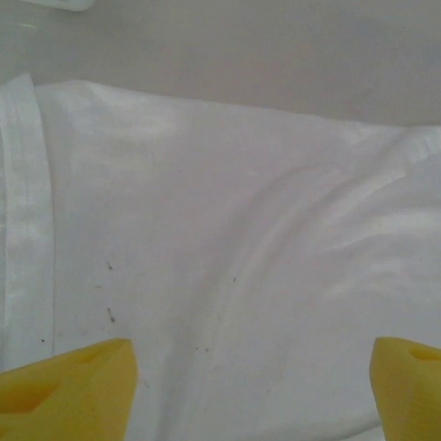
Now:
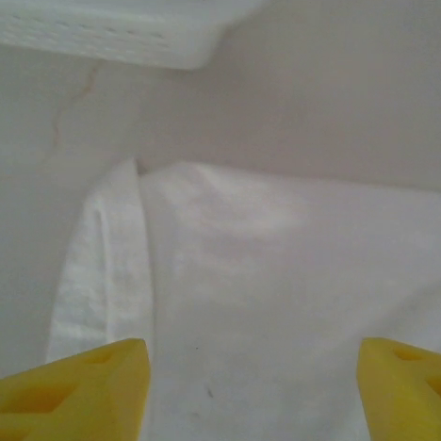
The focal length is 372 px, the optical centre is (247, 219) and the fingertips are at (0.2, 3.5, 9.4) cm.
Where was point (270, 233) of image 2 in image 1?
[155, 139]
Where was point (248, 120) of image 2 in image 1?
[129, 52]
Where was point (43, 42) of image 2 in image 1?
out of view
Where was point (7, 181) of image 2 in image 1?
out of view
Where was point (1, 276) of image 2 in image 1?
out of view
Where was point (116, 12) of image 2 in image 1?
out of view
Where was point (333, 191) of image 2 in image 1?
[204, 109]
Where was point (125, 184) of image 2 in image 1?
[22, 90]
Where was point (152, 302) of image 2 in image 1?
[50, 191]
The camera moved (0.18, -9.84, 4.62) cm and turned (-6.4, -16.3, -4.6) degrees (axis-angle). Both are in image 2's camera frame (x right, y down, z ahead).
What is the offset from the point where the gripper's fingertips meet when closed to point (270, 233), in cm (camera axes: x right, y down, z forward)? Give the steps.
Match in image 1: (155, 139)
Lens distortion: small
Without the rotation = (155, 139) rotated by (6.4, 16.3, 4.6) degrees = (270, 94)
Shift in y = 94 - 233 = -139 px
Pixels from centre = 94 - 219 = -125 px
Depth = (focal length × move down - pixels from centre × move ahead) / shift = (372 × (-9.84) - (-125) × 4.62) / (-139) = (-3660.48 - (-577.5)) / (-139) = -3082.98 / (-139) = 22.2 cm
Right of the camera = (x - centre x) × depth / focal length = (270 - 247) × 22.2 / 372 = 1.4 cm
Down from the camera = (y - centre y) × depth / focal length = (233 - 219) × 22.2 / 372 = 0.8 cm
From the fingertips = (right, down, depth) - fingertips = (1.4, 0.8, 22.2) - (0.2, 3.5, 9.4) = (1.2, -2.7, 12.8) cm
Would the fingertips close on that exact spot? no
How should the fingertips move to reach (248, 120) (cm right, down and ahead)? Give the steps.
Match in image 1: (129, 52)
Lens distortion: small
Without the rotation = (129, 52) rotated by (6.4, 16.3, 4.6) degrees = (250, 3)
Shift in y = 3 - 120 = -117 px
Pixels from centre = 3 - 219 = -216 px
Depth = (focal length × move down - pixels from centre × move ahead) / shift = (372 × (-9.84) - (-216) × 4.62) / (-117) = (-3660.48 - (-997.92)) / (-117) = -2662.56 / (-117) = 22.8 cm
Right of the camera = (x - centre x) × depth / focal length = (248 - 247) × 22.8 / 372 = 0.1 cm
Down from the camera = (y - centre y) × depth / focal length = (120 - 219) × 22.8 / 372 = -6.1 cm
From the fingertips = (right, down, depth) - fingertips = (0.1, -6.1, 22.8) - (0.2, 3.5, 9.4) = (-0.1, -9.6, 13.4) cm
Would the fingertips close on that exact spot? no
